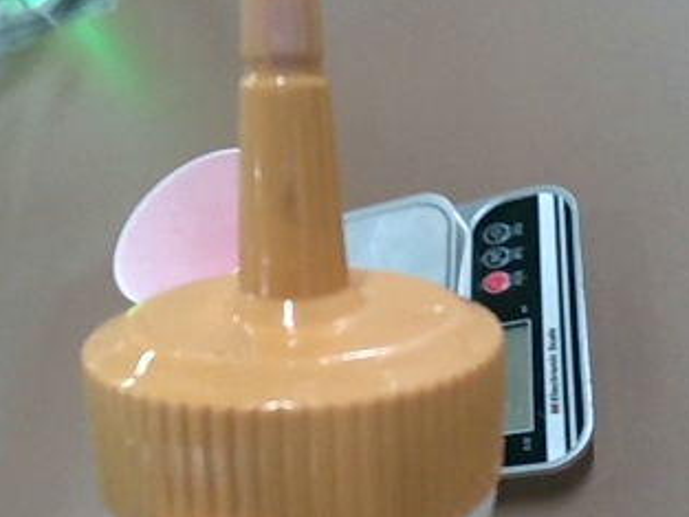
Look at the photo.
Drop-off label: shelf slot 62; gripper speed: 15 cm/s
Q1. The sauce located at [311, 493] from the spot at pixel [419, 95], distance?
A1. Approximately 458 mm.

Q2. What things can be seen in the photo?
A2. a bottle with a nozzle cap, an electronic scale, a pink object

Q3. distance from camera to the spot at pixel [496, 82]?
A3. Approximately 497 mm.

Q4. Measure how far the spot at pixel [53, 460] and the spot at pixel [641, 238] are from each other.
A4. Approximately 332 mm.

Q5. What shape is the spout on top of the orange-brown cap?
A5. It is a tall, narrow shape that tapers towards the top.

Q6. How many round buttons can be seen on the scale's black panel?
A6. three

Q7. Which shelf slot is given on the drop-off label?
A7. The drop-off label gives shelf slot 62.

